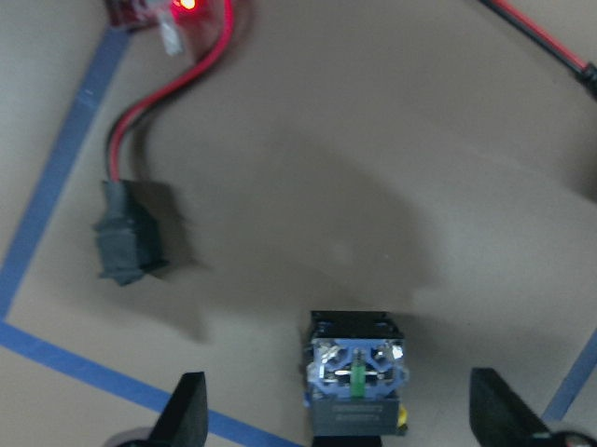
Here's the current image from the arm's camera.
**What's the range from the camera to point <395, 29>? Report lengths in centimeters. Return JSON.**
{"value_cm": 16.8}

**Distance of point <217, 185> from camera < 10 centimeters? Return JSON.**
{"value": false}

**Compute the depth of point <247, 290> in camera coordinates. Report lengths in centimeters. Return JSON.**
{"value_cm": 17.9}

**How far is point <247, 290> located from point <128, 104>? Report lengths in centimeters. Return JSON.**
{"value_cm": 8.6}

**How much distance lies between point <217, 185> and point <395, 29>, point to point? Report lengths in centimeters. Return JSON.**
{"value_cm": 9.2}

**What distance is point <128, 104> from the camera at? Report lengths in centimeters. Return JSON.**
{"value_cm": 16.5}

